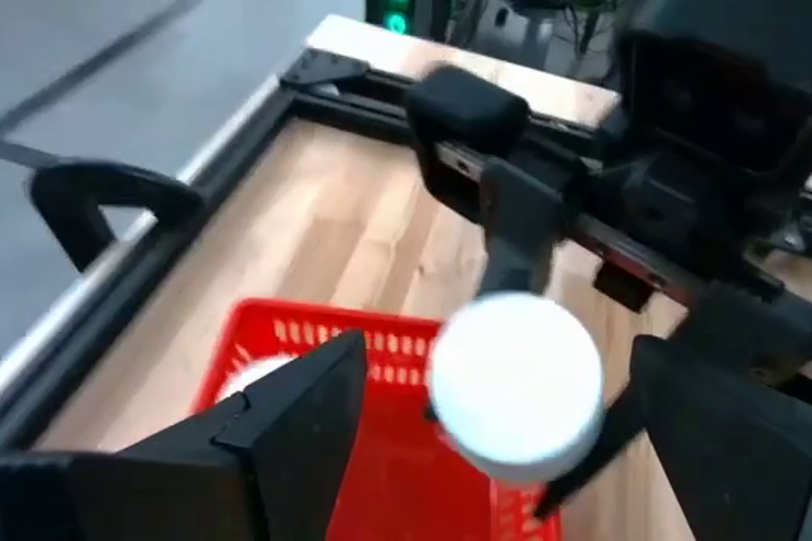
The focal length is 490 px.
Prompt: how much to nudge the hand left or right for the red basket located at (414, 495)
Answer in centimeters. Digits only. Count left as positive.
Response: 3.4

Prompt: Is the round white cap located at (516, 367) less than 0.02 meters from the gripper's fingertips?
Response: yep

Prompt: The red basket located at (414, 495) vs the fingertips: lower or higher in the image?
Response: lower

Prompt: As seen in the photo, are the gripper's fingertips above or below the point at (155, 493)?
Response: above

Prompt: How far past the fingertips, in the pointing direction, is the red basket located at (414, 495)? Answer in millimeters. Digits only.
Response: 92

